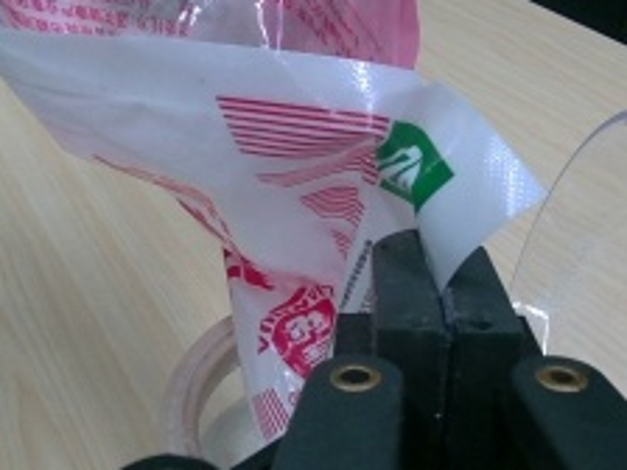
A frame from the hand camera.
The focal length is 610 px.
(1) For a two-finger grasp, how wide is the green logo in centimeters?
Solution: 1.1
(2) From this vantage point, how far off is the packet at x=317, y=152 in centimeters?
Solution: 10.6
(3) Report the depth value at the green logo. Answer in centimeters.
Solution: 9.5
